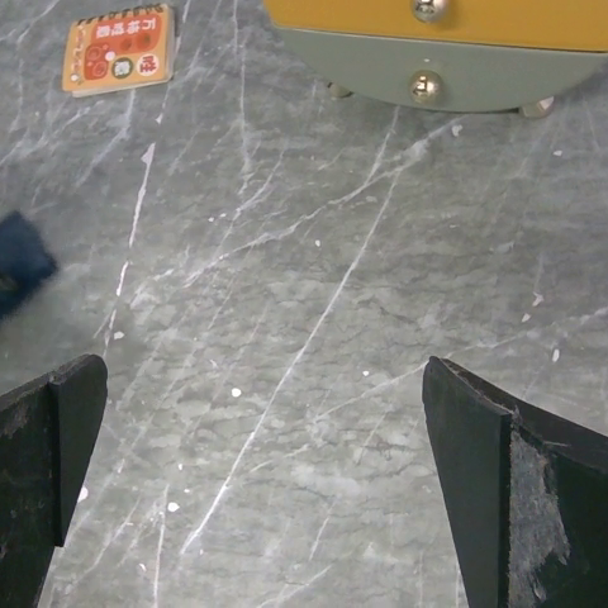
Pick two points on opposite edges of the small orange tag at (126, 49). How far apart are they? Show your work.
Real span ~ 11.0 cm
Edges: (63, 61), (172, 41)
Span in the image = sqrt((172 - 63)**2 + (61 - 41)**2) = 111 px
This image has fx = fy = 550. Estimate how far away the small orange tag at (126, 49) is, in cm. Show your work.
Depth = focal length * real span / span in the image = 550 * 11.0 / 111 = 54.5 cm
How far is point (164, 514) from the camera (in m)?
0.403
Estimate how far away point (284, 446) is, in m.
0.397
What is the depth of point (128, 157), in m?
0.495
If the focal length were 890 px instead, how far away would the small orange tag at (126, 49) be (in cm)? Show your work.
Depth = focal length * real span / span in the image = 890 * 11.0 / 111 = 88.2 cm
